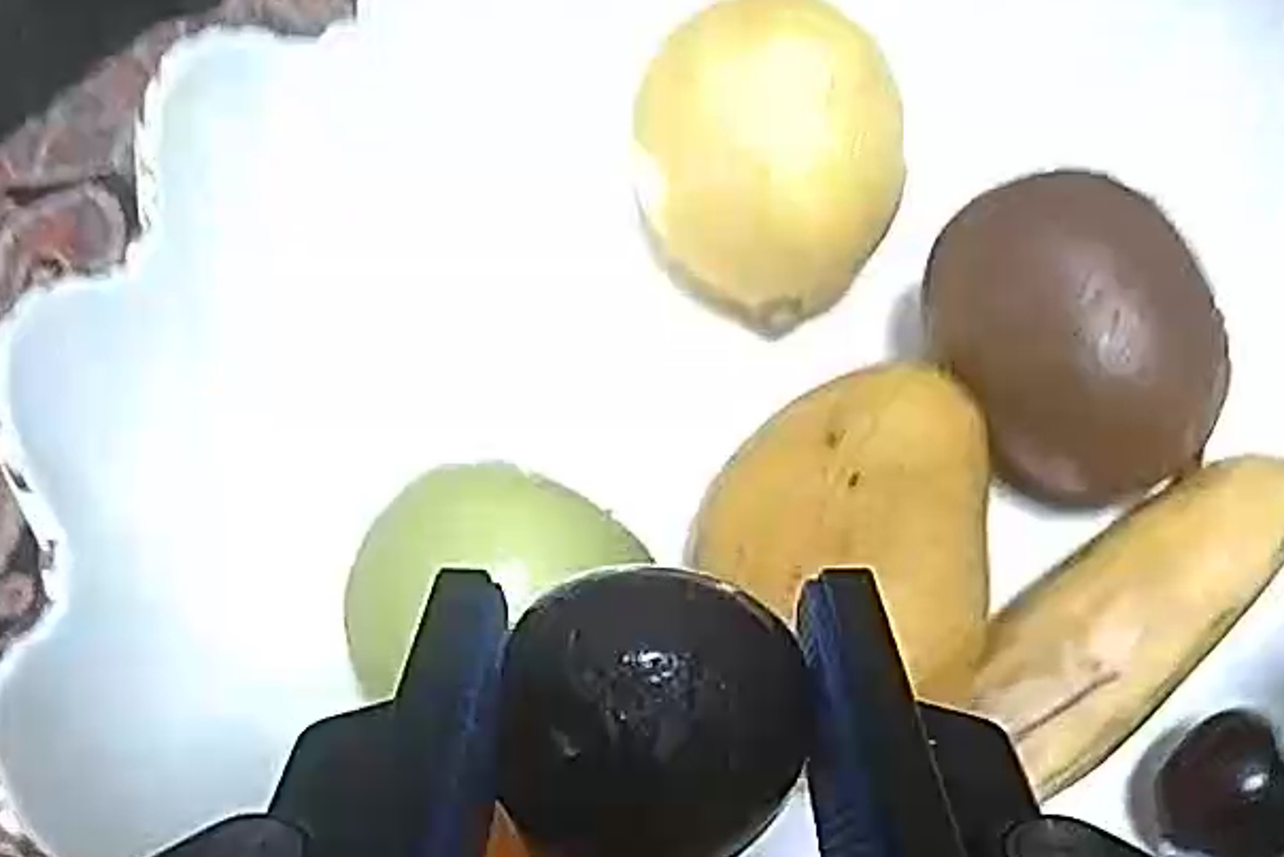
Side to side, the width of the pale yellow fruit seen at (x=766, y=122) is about 0.054 metres.
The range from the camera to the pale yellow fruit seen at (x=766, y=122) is 0.237 metres.
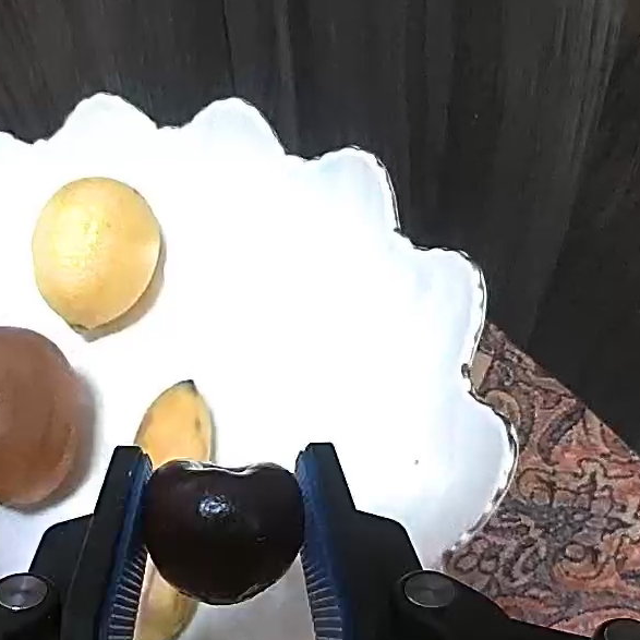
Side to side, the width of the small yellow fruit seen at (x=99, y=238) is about 0.055 metres.
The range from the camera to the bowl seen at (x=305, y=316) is 0.256 metres.
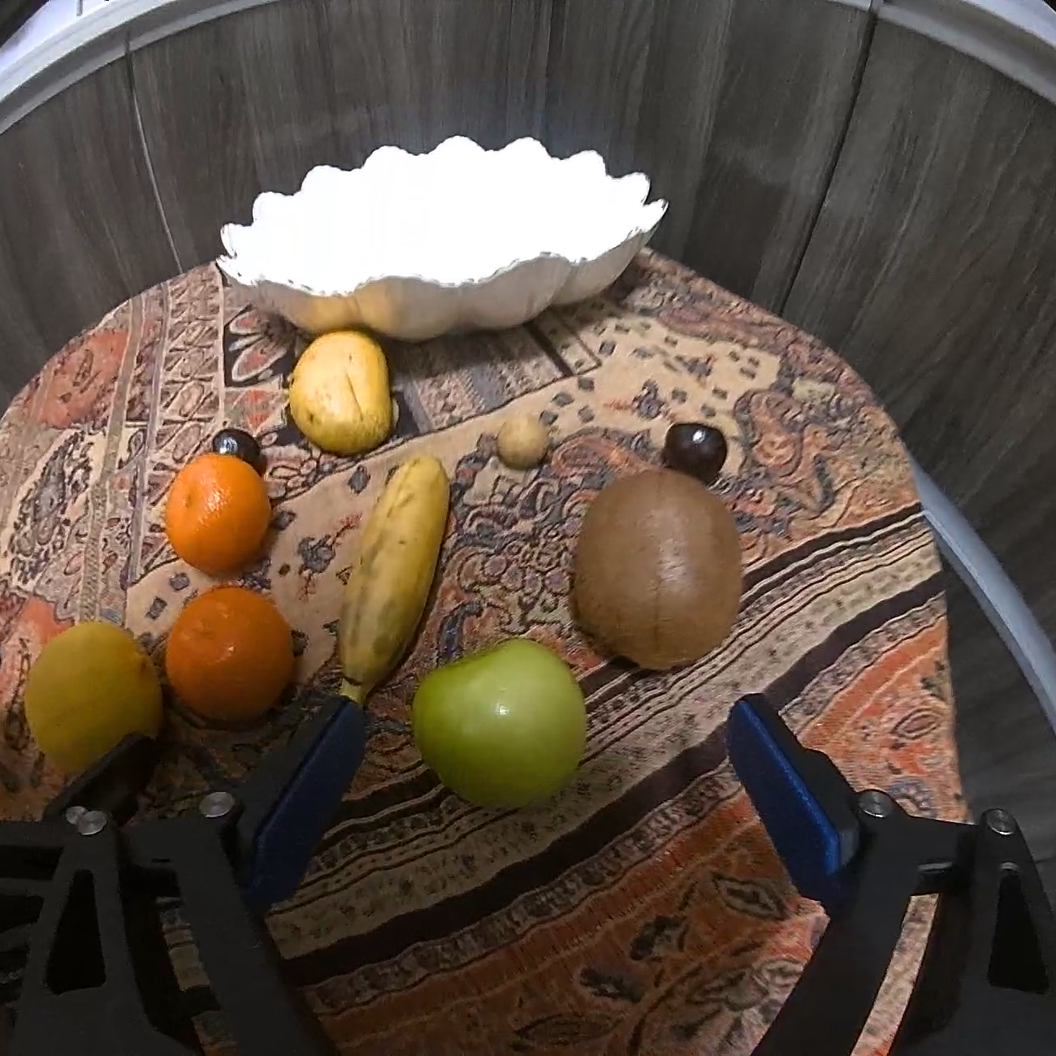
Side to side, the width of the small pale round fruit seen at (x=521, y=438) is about 0.022 metres.
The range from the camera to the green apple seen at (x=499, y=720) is 0.119 metres.
